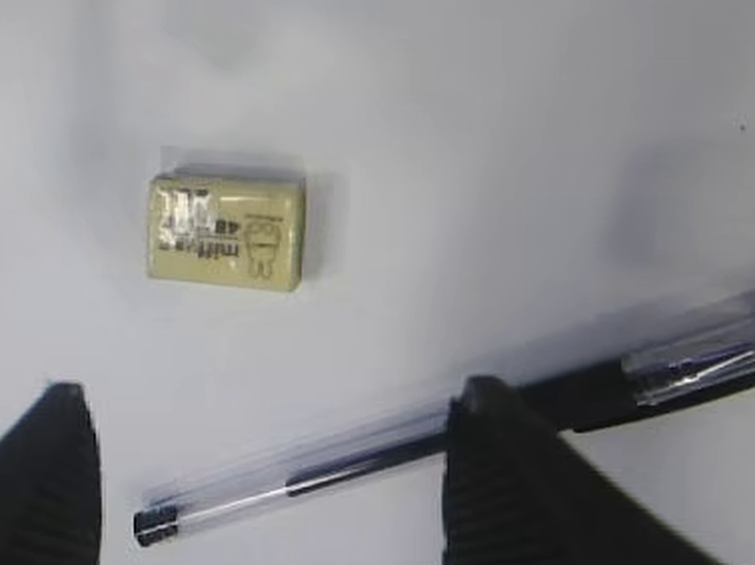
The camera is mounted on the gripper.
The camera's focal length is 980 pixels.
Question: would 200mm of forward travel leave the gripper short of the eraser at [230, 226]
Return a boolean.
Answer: false

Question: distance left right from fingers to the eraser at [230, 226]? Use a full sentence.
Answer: The lateral move that lines the hand up with the eraser at [230, 226] is 5mm left.

